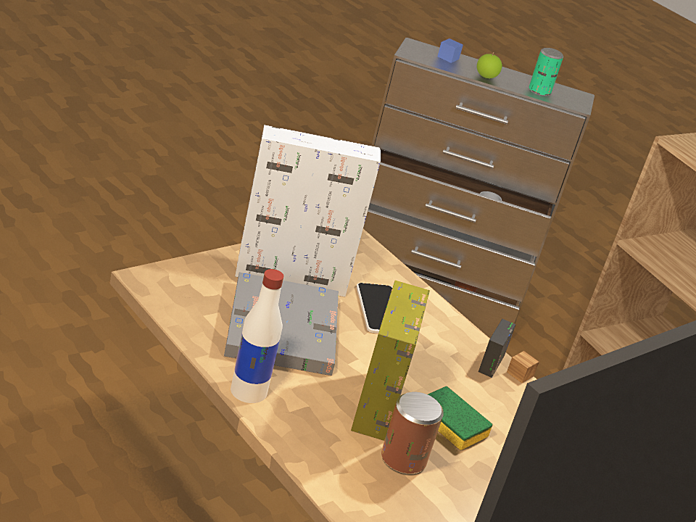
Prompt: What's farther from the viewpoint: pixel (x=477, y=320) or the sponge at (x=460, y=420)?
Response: Pixel (x=477, y=320).

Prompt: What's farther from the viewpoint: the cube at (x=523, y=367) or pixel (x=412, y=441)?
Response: The cube at (x=523, y=367).

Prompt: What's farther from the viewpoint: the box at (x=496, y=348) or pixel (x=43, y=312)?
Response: Pixel (x=43, y=312).

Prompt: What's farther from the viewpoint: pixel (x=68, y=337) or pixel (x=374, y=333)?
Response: Pixel (x=68, y=337).

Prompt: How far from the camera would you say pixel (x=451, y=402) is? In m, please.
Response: 1.94 m.

